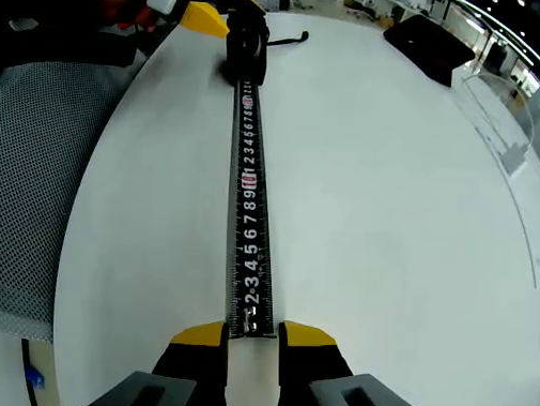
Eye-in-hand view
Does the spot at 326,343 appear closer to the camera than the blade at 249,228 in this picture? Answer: Yes.
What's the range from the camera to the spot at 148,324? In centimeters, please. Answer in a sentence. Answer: From the lens, the spot at 148,324 is about 11.7 cm away.
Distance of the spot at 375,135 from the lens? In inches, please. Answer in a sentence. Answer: Along the camera's viewing axis, the spot at 375,135 is 8.3 in out.
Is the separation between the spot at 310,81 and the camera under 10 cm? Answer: No.
